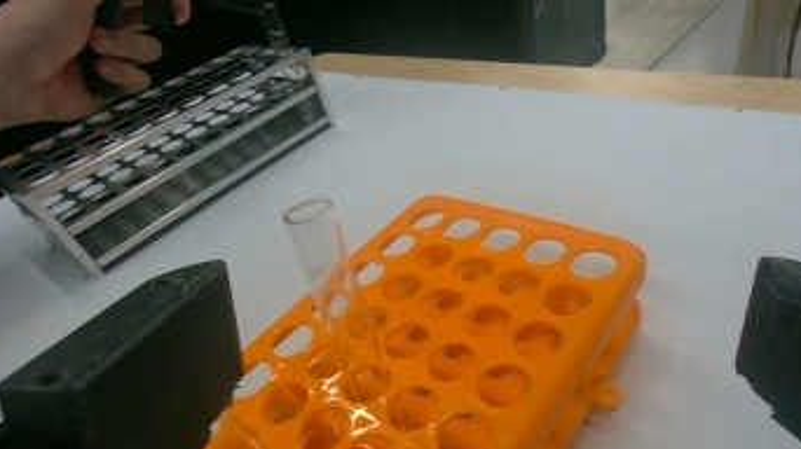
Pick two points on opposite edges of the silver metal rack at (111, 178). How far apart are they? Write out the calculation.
True size ≈ 24.2 cm
Edges: (38, 223), (319, 83)
Size in pixels = √((319 − 38)² + (223 − 83)²) = 314 px
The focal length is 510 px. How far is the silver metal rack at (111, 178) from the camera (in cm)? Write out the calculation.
Distance from the camera = focal length × true size / size in pixels = 510 × 24.2 / 314 = 39.3 cm
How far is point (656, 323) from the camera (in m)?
0.239
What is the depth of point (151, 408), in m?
0.067
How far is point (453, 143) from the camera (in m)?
0.413
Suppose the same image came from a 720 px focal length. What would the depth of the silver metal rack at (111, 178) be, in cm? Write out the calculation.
Distance from the camera = focal length × true size / size in pixels = 720 × 24.2 / 314 = 55.5 cm
